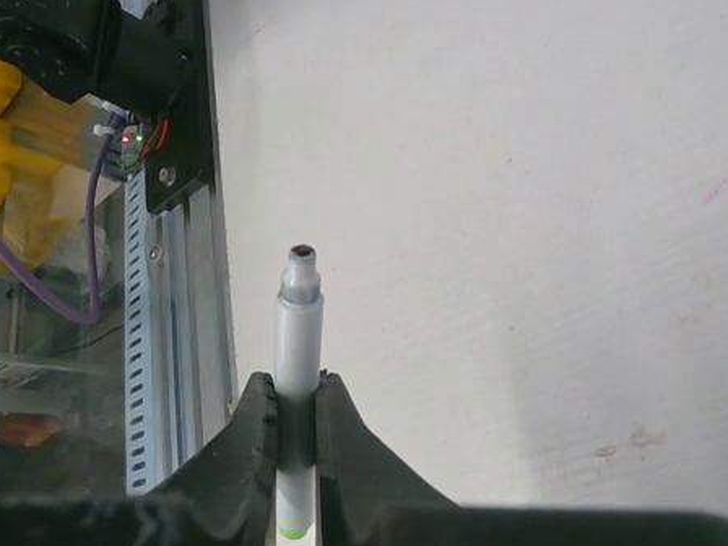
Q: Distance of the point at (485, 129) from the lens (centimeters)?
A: ~28.6 cm
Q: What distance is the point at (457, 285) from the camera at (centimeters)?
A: ~27.6 cm
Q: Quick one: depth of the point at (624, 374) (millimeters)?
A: ~225 mm
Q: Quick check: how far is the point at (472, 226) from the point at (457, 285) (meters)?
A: ~0.026 m
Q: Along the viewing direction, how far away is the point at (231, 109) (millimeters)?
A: ~421 mm
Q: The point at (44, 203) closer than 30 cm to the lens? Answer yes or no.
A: no
